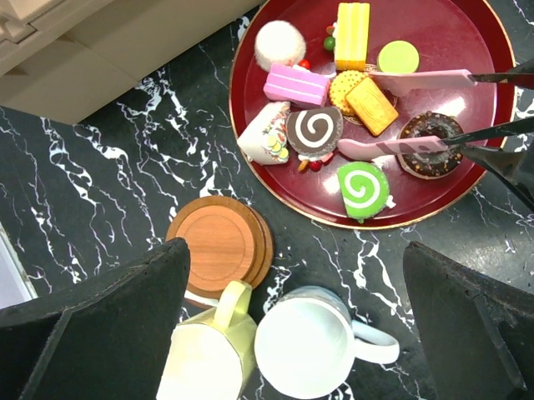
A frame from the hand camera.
**Question:** Which is the shorter reach from the fingertips, the red plate @ [453, 28] or the pale yellow mug @ [209, 366]?
**Answer:** the pale yellow mug

**Question:** Looking at the gripper, is the white mug @ [310, 345] off to its left or its right?
**Answer:** right

**Question:** How far is the fingertip position from the chocolate donut @ [428, 166]?
**Answer:** around 10.0 in

**Question:** From the camera, how far is the white mug @ [310, 345]?
**Answer:** around 13.2 in

